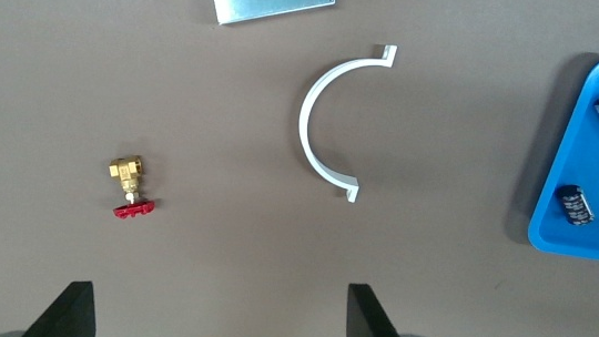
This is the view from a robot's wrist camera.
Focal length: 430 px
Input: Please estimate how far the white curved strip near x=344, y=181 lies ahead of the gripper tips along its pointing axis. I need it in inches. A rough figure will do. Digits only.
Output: 15
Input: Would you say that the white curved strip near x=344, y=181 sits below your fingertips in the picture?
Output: no
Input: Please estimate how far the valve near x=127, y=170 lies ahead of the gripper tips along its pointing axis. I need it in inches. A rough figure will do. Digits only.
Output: 15
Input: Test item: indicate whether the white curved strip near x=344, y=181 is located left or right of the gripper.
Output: right
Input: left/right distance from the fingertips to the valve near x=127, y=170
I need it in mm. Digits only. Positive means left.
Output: 142
